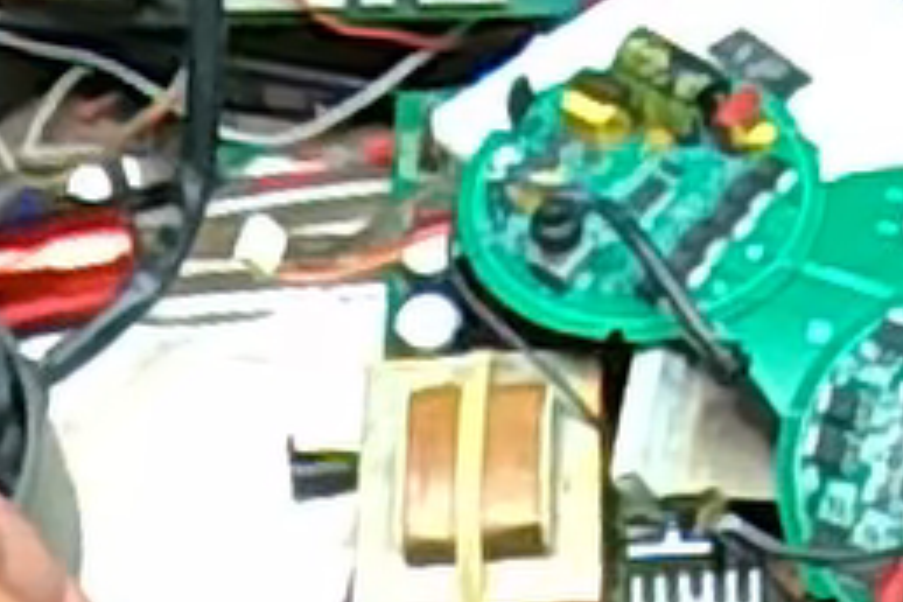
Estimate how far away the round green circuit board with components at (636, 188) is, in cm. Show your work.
Edges: (457, 186), (821, 186)
True span ≈ 7.2 cm
Span in the image = 821 − 457 = 364 px
Focal length ≈ 2410 px
Distance = focal length × true span / span in the image = 2410 × 7.2 / 364 = 47.7 cm
